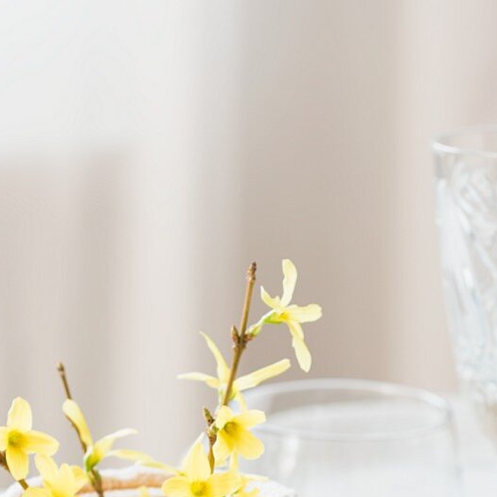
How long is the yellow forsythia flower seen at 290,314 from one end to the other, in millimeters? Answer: I'd put the yellow forsythia flower seen at 290,314 at 40 mm.
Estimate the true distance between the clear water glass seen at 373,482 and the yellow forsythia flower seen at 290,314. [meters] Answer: The distance is about 0.171 m.
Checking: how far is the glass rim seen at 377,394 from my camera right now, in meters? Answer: 0.901 m from the camera.
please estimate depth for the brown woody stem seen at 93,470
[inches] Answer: Roughly 28.4 in.
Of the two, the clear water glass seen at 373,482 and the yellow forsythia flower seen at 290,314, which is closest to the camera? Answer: Closer: the yellow forsythia flower
